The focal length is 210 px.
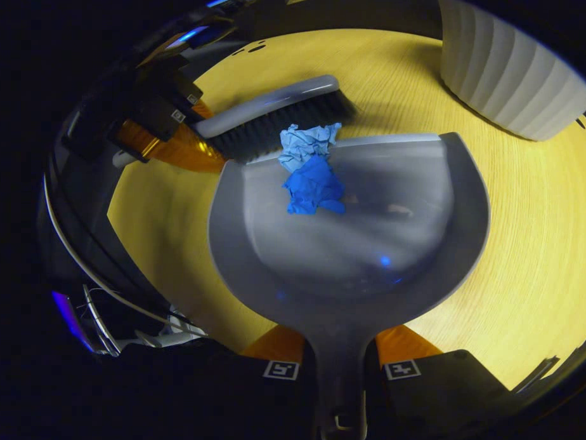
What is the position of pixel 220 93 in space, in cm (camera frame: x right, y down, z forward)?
(-15.7, -27.0, 30.0)

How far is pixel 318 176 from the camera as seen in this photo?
0.544 ft

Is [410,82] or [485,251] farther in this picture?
[410,82]

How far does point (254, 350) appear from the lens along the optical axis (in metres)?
0.087

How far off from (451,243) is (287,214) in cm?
13.7

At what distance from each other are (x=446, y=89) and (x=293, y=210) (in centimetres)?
25.6

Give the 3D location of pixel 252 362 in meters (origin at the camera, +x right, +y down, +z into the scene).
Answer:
(-0.023, 0.072, 0.069)

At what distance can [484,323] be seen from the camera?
93 mm

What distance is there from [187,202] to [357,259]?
9.11 inches

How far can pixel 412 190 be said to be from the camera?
0.140m

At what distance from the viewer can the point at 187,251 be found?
0.783 ft

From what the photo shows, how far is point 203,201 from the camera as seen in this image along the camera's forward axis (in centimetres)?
23.9

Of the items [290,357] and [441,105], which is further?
[441,105]

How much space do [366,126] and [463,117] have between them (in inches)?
4.69

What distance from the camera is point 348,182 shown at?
0.527 ft

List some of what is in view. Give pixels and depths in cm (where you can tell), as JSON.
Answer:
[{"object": "bin", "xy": [507, 78]}, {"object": "yellow desktop", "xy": [538, 243]}, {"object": "dustpan", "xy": [373, 243], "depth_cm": 14.6}, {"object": "blue wad", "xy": [312, 176], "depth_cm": 16.7}]

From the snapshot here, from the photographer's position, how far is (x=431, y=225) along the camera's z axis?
0.428ft

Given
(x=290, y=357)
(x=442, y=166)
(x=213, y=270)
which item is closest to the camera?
(x=290, y=357)
